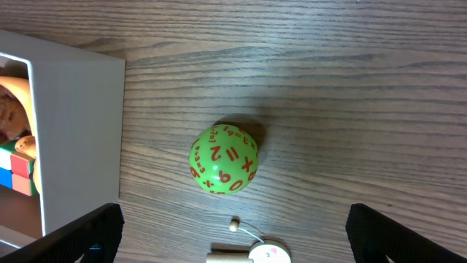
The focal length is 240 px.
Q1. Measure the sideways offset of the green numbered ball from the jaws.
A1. Left 0.006 metres

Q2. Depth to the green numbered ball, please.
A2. 0.198 metres

